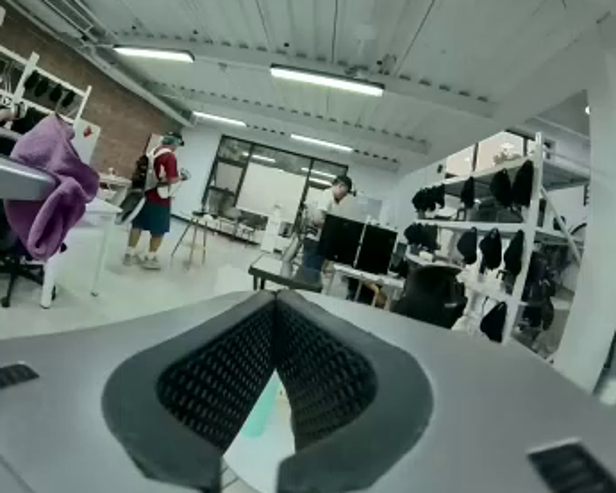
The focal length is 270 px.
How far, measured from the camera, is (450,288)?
1.209 meters

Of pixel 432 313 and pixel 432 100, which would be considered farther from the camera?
pixel 432 100

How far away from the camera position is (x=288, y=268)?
2511 mm

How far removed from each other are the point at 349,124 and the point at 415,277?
151.15 inches

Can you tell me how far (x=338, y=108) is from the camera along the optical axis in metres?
3.754

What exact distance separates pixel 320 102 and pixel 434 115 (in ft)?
5.504

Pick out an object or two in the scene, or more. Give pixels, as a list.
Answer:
- teal drink container (263, 411)

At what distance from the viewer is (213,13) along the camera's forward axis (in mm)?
1929

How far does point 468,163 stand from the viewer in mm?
6122

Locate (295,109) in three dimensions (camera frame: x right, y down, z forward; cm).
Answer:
(-18.7, -233.6, 427.1)

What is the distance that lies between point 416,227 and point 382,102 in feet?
5.520

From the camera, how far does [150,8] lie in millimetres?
1898

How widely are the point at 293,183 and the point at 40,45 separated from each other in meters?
4.793

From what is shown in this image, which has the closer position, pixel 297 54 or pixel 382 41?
pixel 382 41

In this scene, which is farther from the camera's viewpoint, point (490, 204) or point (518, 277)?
point (490, 204)

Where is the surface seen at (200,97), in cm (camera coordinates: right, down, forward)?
(-197.6, -265.7, 419.3)

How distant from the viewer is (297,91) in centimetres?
346.0

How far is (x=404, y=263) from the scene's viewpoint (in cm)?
322.5
